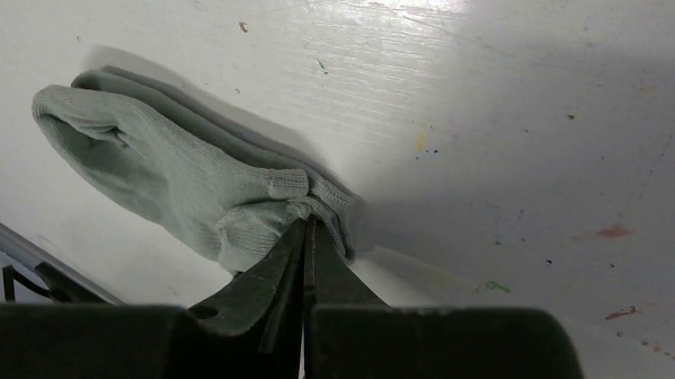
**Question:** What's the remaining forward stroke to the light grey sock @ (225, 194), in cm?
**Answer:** 1.3

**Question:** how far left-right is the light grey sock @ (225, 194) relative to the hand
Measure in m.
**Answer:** 0.029 to the left

